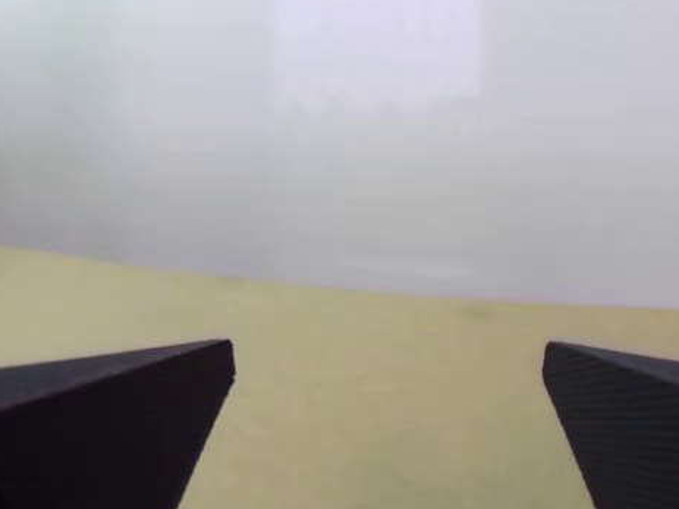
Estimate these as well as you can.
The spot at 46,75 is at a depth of 33.5 inches.
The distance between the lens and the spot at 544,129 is 23.2 inches.
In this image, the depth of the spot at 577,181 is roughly 23.2 inches.
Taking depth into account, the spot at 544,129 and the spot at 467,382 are 14.5 inches apart.
